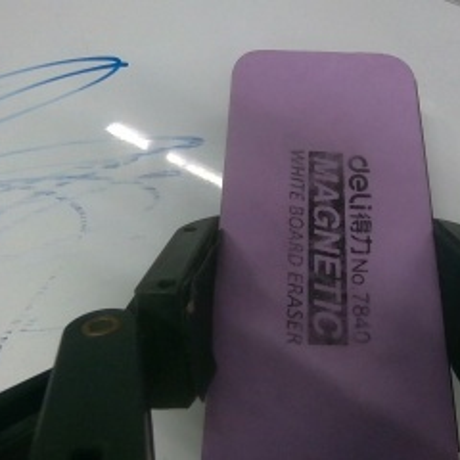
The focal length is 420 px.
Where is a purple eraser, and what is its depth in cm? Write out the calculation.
Position in the image: (330, 388)
Edge pixels: (219, 255), (434, 255)
Apparent span = 434 - 219 = 215 px
Actual span ~ 4.3 cm
Distance from the camera = focal length * actual span / apparent span = 420 * 4.3 / 215 = 8.4 cm
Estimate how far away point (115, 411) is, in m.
0.050
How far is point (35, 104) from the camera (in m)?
0.138
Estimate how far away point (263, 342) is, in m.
0.079
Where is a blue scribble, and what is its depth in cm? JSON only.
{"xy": [10, 184], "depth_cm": 12.7}
